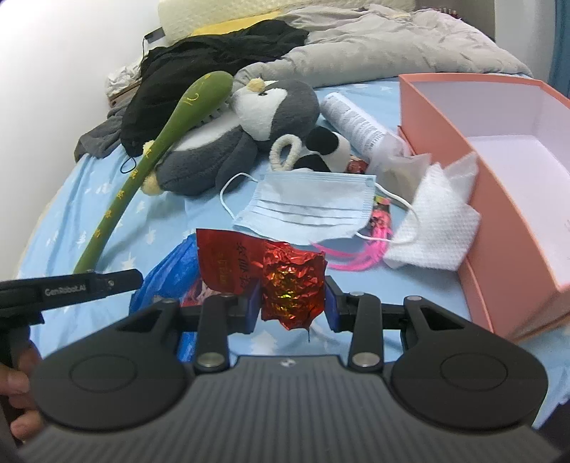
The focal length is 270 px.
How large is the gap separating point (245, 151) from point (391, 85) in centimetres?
39.5

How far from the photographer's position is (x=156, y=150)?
1.169 feet

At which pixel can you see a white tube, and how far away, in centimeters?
(356, 120), 37.1 centimeters

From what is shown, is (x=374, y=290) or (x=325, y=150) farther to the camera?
(x=325, y=150)

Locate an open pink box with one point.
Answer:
[499, 177]

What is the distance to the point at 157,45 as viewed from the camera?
154.1 centimetres

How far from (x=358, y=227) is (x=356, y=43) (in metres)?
0.518

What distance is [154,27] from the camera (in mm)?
1434

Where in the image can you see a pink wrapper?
[377, 228]

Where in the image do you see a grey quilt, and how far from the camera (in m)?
[392,46], 0.505 m

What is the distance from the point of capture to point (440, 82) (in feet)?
0.998

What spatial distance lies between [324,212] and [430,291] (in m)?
0.151

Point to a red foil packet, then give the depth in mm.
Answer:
(228, 263), 162 mm

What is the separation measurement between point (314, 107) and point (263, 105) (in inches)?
3.33

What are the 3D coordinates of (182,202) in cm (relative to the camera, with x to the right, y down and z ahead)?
(-17.7, -2.9, 41.1)

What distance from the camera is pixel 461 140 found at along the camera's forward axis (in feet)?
0.618

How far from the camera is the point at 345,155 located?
31.6 centimetres

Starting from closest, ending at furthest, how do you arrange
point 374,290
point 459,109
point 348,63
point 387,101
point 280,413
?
point 280,413 < point 374,290 < point 459,109 < point 387,101 < point 348,63

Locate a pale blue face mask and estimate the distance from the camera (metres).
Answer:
(306,203), 0.319 metres

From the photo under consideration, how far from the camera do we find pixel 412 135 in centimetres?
32.0

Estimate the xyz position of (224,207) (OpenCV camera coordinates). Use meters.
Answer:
(-0.093, -0.018, 0.373)

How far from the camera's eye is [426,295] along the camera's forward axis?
0.225 m

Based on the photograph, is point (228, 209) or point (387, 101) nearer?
point (228, 209)
